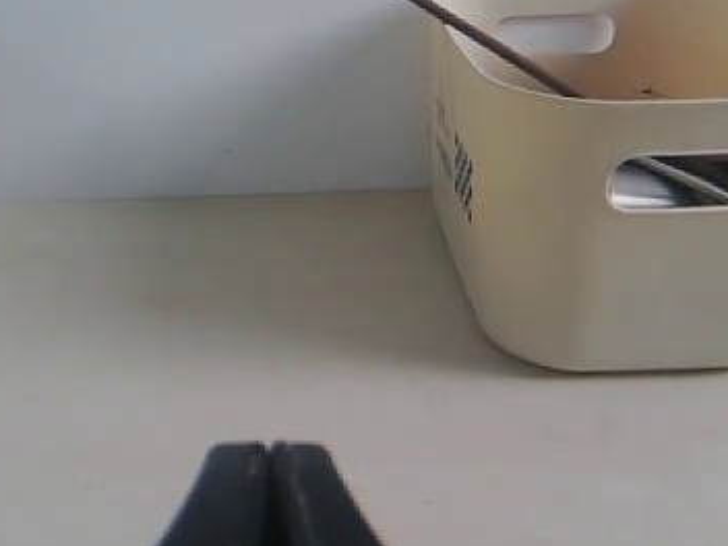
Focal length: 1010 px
The front-to-back separation from the point at (x=584, y=474) back to the point at (x=1, y=178) is 230 mm.
The front-to-back separation from the point at (x=650, y=429) back to the point at (x=228, y=302) is 96 mm.
The front-to-back separation from the point at (x=298, y=522) back to the point at (x=582, y=133) is 350 mm.
The bin near (x=633, y=238) appears at a camera distance of 473 mm.
The depth of the point at (x=675, y=516) is 425 mm.
The direct distance between the bin near (x=633, y=238) and the point at (x=298, y=522) works out to 400 mm.
The distance from the point at (x=650, y=429) to the point at (x=228, y=302) is 232 mm.
Straight-line distance, the point at (x=584, y=474) to the point at (x=582, y=133): 145 mm.
